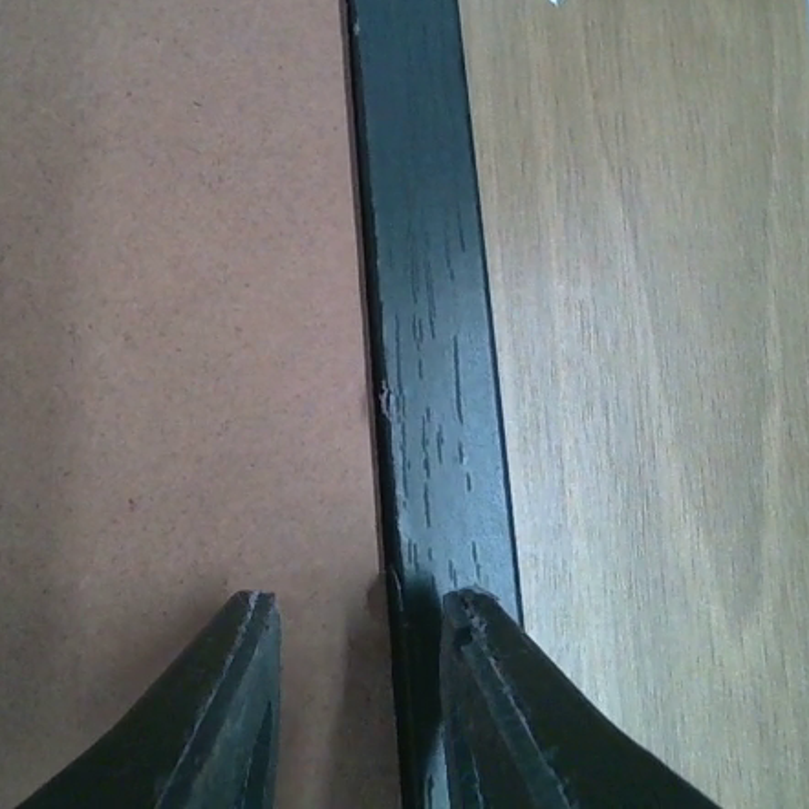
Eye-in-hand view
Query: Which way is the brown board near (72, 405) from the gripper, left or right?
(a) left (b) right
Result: (a)
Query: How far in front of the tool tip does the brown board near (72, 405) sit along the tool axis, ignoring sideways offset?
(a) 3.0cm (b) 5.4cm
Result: (a)
